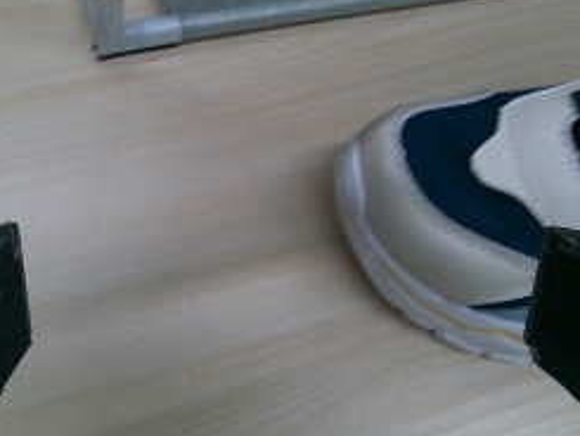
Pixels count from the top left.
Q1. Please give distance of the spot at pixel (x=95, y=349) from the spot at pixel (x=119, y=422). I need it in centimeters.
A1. 2.4

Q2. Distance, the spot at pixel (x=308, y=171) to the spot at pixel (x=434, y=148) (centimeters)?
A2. 5.7

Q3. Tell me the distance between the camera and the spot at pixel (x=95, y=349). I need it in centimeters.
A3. 16.0

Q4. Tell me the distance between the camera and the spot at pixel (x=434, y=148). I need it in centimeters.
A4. 16.7

